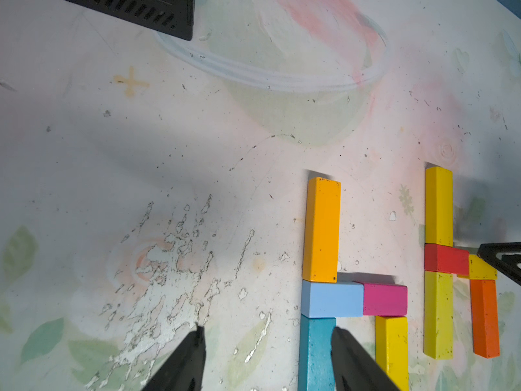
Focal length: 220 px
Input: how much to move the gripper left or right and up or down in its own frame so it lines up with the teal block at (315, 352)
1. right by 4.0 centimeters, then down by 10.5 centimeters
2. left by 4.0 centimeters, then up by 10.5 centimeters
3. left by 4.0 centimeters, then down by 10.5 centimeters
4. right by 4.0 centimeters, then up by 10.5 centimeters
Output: 1.
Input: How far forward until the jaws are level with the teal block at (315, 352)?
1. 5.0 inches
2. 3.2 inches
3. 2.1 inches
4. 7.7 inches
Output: 3.
